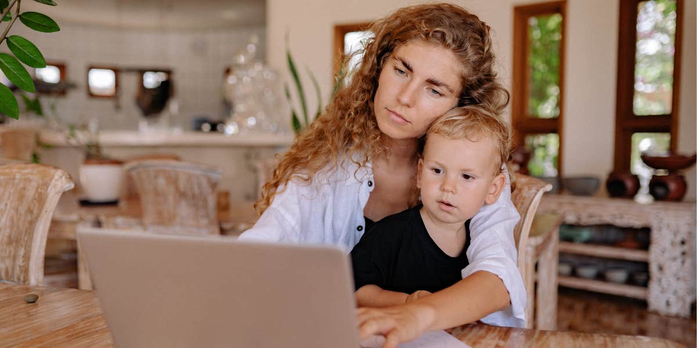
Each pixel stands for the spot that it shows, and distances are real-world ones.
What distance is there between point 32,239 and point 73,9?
22.1 feet

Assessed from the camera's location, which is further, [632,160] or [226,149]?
[226,149]

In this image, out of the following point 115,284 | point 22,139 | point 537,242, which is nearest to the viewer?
point 115,284

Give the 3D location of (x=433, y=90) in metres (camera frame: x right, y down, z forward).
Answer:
(0.17, -0.17, 1.09)

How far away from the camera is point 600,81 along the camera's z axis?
376cm

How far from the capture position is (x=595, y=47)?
3.76 metres

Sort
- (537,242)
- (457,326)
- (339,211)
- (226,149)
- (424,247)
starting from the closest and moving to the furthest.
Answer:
(457,326) → (424,247) → (339,211) → (537,242) → (226,149)

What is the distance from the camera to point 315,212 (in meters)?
1.24

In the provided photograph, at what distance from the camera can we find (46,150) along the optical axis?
3.94m

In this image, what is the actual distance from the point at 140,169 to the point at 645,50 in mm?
3333

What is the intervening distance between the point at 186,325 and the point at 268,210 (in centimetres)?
61

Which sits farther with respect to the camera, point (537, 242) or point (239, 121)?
point (239, 121)

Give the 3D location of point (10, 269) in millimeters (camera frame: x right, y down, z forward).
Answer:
(-806, 228, 1272)

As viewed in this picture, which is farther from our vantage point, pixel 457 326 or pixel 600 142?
pixel 600 142

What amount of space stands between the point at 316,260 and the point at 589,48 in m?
3.86

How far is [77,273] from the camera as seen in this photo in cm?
245

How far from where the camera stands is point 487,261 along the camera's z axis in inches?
36.1

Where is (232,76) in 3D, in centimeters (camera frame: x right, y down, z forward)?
(-115, -96, 527)

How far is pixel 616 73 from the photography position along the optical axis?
3.71m

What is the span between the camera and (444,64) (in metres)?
1.09

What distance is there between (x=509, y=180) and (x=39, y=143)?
3365 mm

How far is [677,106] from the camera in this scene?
11.3ft

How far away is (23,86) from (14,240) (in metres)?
0.57
